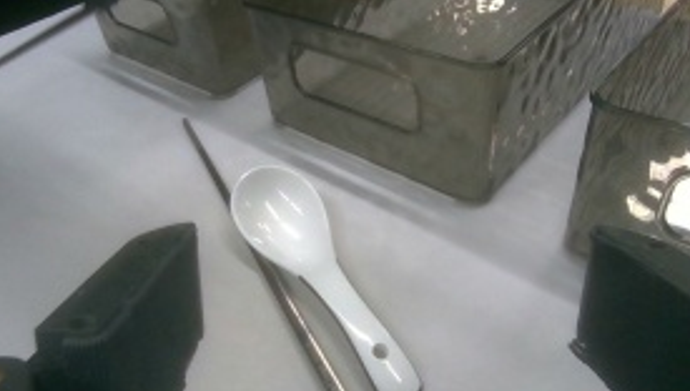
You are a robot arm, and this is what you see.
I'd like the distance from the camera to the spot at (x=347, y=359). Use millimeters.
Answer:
212
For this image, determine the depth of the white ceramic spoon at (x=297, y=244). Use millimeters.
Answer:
262
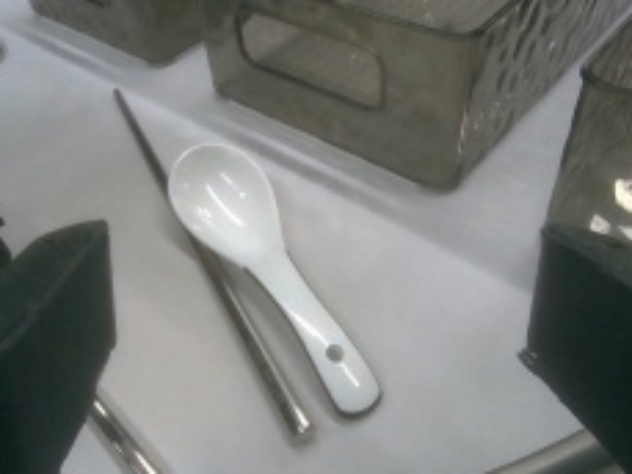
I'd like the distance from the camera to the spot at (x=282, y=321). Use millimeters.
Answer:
226
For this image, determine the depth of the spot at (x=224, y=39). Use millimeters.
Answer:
295
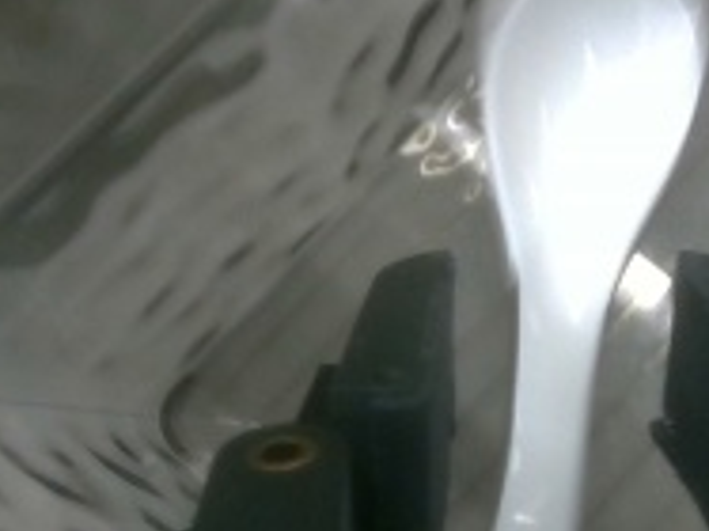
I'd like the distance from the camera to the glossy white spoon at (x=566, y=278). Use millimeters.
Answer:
163
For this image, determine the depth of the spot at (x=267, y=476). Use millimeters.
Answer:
70
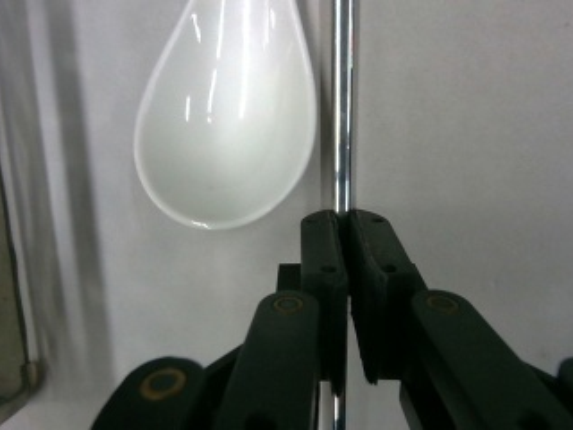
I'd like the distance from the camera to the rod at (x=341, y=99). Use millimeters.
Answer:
104
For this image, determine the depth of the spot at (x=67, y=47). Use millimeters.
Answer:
111
